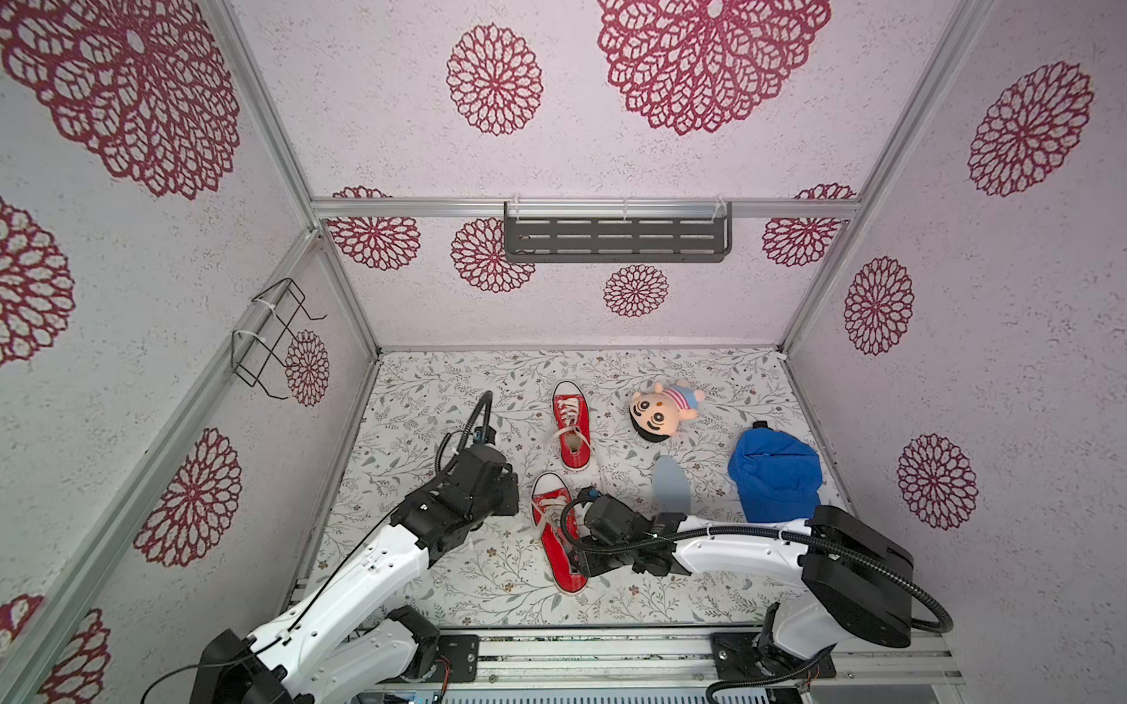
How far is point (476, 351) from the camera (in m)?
1.241
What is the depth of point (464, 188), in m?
0.927
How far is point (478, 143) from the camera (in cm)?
86.2
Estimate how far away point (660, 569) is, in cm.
61.2
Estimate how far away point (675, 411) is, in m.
1.015
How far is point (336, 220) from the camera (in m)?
0.979
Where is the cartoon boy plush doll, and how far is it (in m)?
(656, 414), 0.992 m
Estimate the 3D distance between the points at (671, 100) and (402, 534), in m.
0.859
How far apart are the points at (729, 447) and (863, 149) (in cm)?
67.0
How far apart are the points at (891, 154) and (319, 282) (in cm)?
124.4
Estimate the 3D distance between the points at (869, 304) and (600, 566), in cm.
81.3
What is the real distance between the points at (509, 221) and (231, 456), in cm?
68.0
